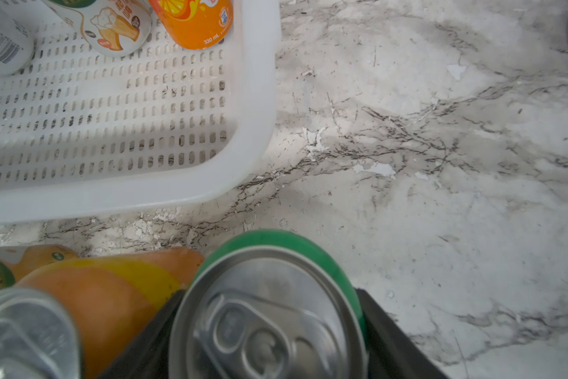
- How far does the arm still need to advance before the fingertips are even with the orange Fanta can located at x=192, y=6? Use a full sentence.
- Counting only the direction the gripper points, the orange Fanta can located at x=192, y=6 is ahead of the jaw tips by 0.140 metres.
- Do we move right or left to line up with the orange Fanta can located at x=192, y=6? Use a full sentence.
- To bring the tool in line with the orange Fanta can located at x=192, y=6, nudge it left.
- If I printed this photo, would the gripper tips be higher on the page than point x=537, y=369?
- Yes.
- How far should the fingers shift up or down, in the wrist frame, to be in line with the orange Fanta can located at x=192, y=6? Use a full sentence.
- In the gripper's own frame, the orange Fanta can located at x=192, y=6's up/down displacement from the approach line is 0.120 metres up.
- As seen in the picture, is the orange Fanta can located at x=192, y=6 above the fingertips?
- Yes.
